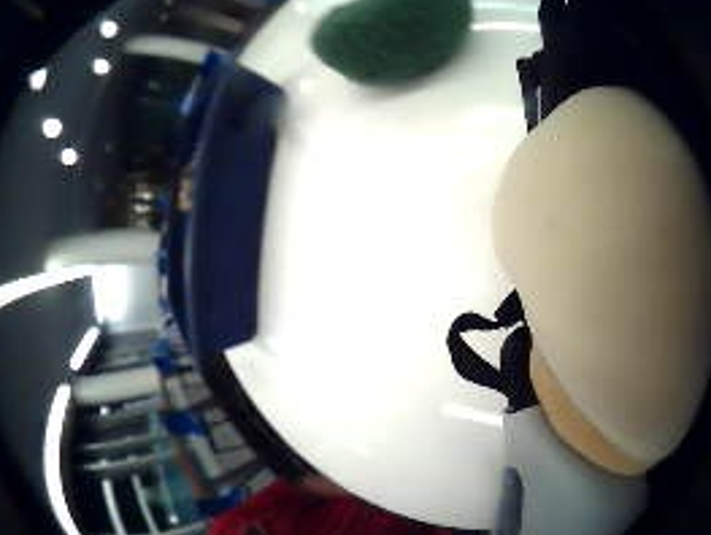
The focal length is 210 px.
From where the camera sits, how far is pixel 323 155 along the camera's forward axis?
18.5cm

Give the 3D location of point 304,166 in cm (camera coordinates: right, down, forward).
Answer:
(-5.1, -10.7, 20.0)

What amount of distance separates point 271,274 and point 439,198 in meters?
0.197

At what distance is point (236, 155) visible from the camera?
18.2cm

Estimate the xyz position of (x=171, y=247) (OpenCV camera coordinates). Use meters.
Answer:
(-0.346, -0.036, 0.301)

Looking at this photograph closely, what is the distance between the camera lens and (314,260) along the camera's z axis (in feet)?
0.648

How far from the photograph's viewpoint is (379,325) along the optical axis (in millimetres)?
160

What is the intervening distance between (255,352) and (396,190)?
11.36 inches

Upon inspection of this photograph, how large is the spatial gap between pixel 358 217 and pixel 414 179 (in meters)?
0.053

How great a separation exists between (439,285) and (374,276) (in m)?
0.049

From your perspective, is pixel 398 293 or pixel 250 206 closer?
pixel 398 293

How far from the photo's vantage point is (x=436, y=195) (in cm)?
13.1

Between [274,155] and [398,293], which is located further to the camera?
[274,155]

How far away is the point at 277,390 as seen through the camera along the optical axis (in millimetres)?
252

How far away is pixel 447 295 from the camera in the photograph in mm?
130

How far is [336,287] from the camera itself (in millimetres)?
183

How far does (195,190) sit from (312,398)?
253mm

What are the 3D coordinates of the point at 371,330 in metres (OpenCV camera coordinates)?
(0.014, 0.050, 0.164)

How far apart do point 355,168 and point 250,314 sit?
22.1cm

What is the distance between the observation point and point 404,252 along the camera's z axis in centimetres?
14.6
